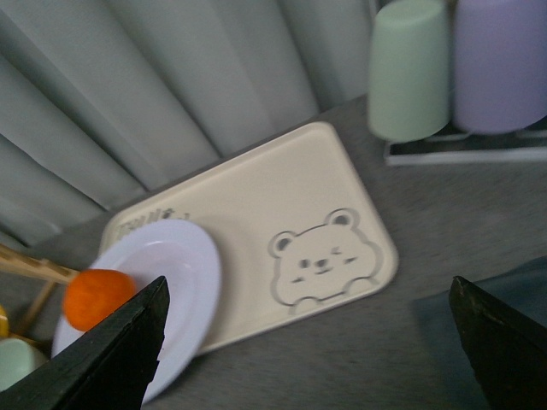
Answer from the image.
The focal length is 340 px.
side offset from the fingertips to the plate near column 175, row 249 (inches): left 5.5
sensor-to-plate near column 175, row 249 distance (inches): 17.7
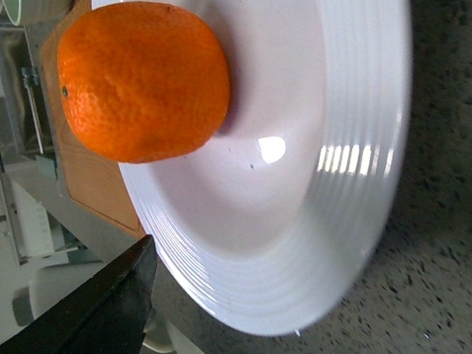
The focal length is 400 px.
side offset from the fingertips to the plate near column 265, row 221 (inches): left 0.5
sensor-to-plate distance (inches): 6.7
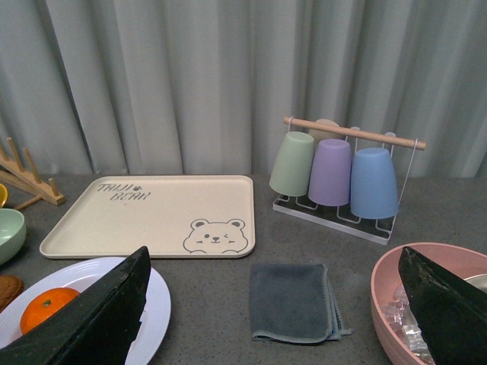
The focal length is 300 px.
side offset from the fingertips to the grey cloth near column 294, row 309 (inches): right 2.4
sensor-to-orange distance (inches): 14.5
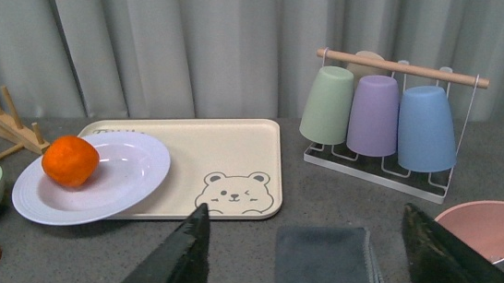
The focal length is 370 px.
side offset from the fingertips to the grey cloth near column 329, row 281 (inches): right 2.4
sensor-to-pink bowl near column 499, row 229 distance (inches): 16.2
